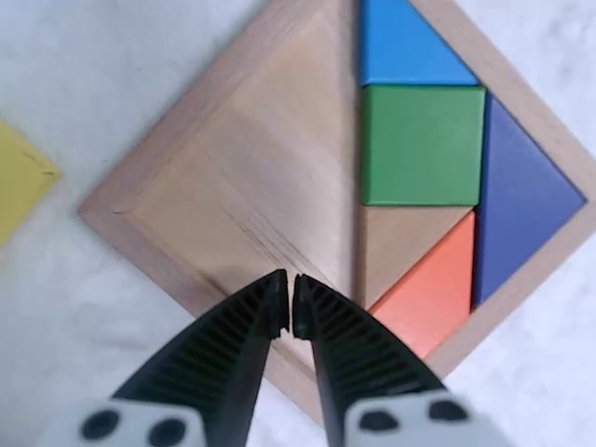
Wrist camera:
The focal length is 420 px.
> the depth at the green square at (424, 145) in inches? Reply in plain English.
The distance between the lens and the green square at (424, 145) is 4.9 inches.
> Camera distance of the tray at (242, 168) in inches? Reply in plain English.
Looking through the camera, the tray at (242, 168) is about 5.1 inches away.
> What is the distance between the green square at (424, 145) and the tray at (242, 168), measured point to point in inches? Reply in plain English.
From the green square at (424, 145) to the tray at (242, 168) it is 2.2 inches.
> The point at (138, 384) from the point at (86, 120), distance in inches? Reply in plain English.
The vector from the point at (138, 384) to the point at (86, 120) has a length of 3.3 inches.
